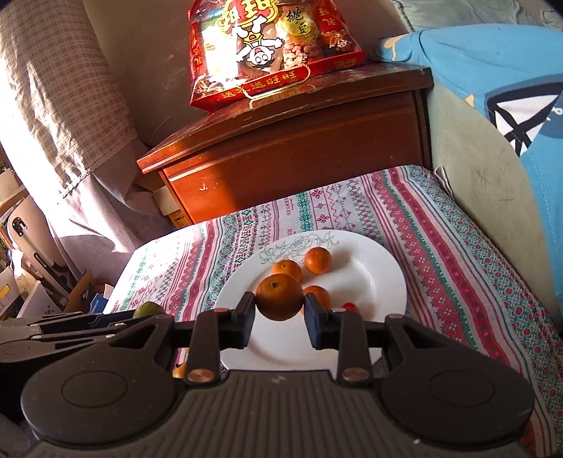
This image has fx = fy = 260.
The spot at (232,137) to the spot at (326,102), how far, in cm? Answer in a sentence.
Measured point to point, the spot at (232,137) and the spot at (326,102) are 15cm apart.
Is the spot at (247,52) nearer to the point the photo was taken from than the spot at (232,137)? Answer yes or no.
No.
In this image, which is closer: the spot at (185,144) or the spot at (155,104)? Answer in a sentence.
The spot at (185,144) and the spot at (155,104) differ in depth, and the closer of them is the spot at (185,144).
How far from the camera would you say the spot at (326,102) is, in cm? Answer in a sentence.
The range from the camera to the spot at (326,102) is 32cm.
